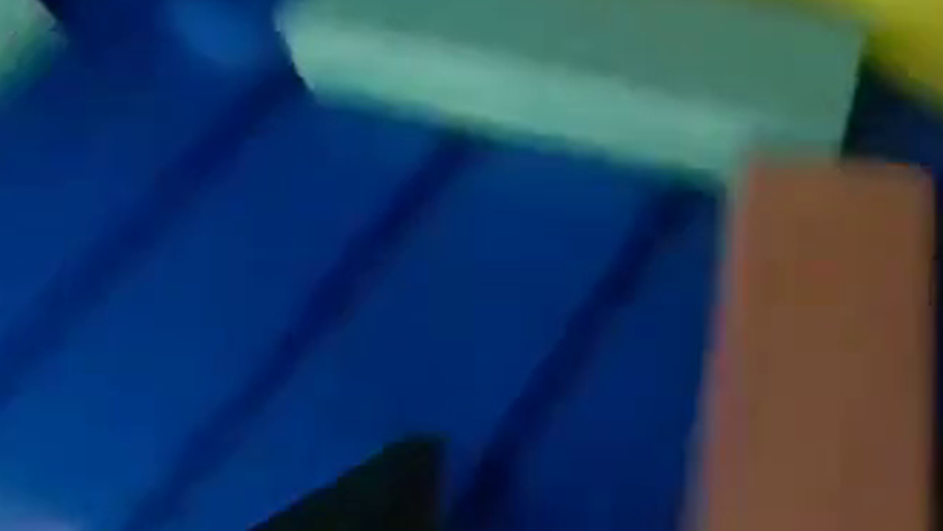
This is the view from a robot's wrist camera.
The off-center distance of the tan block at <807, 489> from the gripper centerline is 11 millimeters to the right.
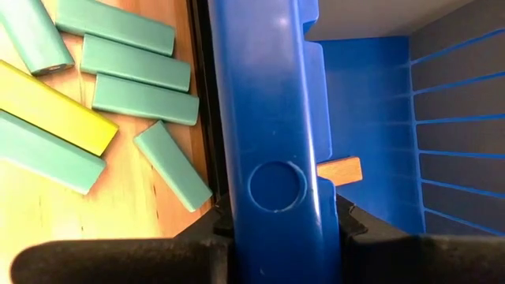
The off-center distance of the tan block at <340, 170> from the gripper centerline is 75 millimeters to the right.
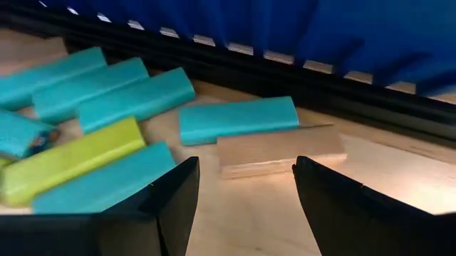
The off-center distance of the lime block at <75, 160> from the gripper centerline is 96 millimeters to the left.
